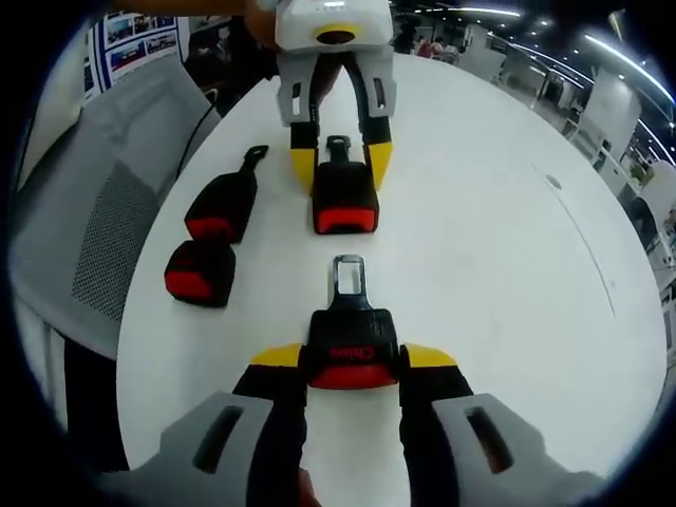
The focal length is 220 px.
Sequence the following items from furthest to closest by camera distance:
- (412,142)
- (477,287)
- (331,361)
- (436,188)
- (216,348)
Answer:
1. (412,142)
2. (436,188)
3. (477,287)
4. (216,348)
5. (331,361)

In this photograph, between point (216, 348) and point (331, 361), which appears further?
point (216, 348)

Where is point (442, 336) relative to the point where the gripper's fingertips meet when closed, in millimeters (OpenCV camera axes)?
(67, -2, 18)

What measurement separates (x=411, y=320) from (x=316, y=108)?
0.599ft

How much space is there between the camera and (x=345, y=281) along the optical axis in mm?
160

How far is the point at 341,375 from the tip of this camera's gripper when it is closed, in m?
0.020

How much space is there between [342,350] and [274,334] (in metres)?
0.055

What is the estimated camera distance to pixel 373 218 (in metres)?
0.175

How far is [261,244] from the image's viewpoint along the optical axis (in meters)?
0.183

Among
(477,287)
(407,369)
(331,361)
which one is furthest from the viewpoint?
(477,287)

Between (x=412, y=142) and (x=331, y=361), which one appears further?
(x=412, y=142)

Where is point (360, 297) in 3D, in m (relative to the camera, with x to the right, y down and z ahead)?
(0.011, 0.029, 0.148)

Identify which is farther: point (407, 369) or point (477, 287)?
point (477, 287)

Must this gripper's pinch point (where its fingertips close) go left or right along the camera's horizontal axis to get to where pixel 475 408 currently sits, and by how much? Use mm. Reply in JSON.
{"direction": "right", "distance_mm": 39}

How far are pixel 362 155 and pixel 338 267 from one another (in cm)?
15.9

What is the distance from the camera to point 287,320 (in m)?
0.147

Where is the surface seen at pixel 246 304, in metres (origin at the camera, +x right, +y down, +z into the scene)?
(-0.071, 0.037, 0.151)

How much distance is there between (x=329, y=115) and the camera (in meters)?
0.328

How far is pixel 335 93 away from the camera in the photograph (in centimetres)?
39.9

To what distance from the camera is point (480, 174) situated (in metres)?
0.261

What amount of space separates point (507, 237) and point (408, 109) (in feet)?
0.993

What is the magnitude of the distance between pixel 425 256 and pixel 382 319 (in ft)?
0.262

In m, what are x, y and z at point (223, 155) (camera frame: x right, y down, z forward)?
(-0.172, -0.140, 0.266)

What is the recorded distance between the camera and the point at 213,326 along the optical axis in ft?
0.457

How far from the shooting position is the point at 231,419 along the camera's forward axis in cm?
4.9

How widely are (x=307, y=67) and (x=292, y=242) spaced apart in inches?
5.78

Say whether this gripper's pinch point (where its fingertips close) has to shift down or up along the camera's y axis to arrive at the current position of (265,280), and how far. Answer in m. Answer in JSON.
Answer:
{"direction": "up", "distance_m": 0.041}
